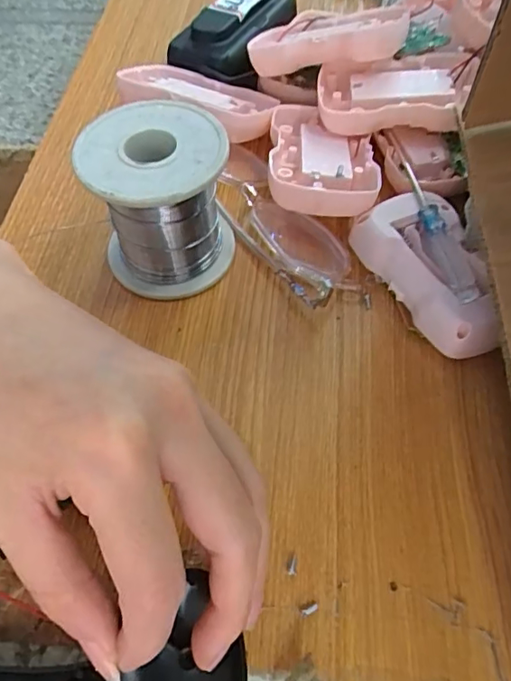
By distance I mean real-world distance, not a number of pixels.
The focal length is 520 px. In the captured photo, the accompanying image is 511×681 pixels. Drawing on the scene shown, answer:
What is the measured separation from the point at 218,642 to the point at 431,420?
119 mm

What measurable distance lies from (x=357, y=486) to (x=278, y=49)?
9.33 inches

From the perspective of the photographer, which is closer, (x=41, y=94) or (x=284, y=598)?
(x=284, y=598)

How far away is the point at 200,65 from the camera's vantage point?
31.9cm

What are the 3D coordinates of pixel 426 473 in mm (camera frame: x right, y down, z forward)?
(67, 52, 205)

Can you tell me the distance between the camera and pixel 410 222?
0.252 meters

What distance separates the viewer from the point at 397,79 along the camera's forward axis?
11.40 inches

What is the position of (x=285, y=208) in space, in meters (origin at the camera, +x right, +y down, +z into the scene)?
(0.015, -0.065, 0.254)

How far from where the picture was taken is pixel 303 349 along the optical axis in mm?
236

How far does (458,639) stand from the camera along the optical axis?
0.175 metres

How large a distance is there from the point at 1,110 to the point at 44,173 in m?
1.412

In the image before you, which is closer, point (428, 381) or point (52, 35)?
point (428, 381)

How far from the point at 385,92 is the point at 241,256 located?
0.119 m

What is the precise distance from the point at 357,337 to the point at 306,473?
0.069 meters

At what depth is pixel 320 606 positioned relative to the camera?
18.1 centimetres

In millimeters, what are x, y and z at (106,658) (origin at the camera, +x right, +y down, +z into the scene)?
(-41, 88, 144)

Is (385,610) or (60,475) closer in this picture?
(60,475)

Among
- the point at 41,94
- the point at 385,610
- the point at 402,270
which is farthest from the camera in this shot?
the point at 41,94

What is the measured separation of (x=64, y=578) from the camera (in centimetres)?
14.2

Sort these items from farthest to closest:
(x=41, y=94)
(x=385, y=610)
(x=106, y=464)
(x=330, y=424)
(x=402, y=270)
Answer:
(x=41, y=94) > (x=402, y=270) > (x=330, y=424) > (x=385, y=610) > (x=106, y=464)

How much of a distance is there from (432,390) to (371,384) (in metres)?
0.026

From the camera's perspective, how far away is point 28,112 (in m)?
1.484

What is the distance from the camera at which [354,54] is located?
287mm
